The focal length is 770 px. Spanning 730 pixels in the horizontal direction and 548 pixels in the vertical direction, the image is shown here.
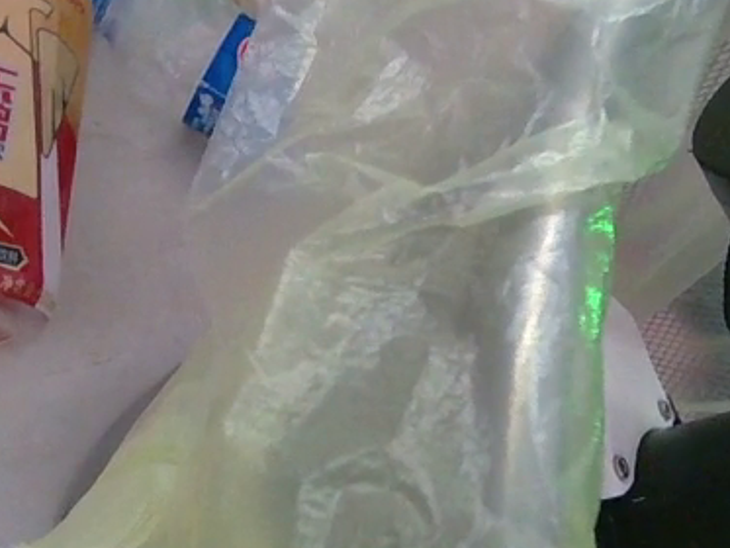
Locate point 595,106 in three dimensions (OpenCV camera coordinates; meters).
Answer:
(0.026, -0.019, 0.087)

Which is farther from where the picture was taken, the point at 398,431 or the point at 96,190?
the point at 96,190

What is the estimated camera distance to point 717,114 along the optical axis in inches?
5.06

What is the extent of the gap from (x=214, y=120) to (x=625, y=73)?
0.286m

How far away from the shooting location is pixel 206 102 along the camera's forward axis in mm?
345

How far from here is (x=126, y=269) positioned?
0.338m

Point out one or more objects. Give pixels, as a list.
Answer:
- clear blue-labelled bottle (184, 36)

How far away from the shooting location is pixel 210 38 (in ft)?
1.303

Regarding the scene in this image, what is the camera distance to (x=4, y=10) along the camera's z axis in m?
0.277

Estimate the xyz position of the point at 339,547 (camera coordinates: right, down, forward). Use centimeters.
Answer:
(-0.3, 2.8, 7.7)

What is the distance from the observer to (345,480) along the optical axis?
7.9 centimetres

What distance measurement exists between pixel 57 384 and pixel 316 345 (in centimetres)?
25.6

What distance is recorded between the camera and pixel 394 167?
0.092 meters

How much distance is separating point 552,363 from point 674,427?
127mm

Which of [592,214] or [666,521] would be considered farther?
[666,521]

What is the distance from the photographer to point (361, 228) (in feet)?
0.287

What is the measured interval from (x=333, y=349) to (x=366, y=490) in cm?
1.5

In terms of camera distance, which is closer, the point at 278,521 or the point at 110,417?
the point at 278,521
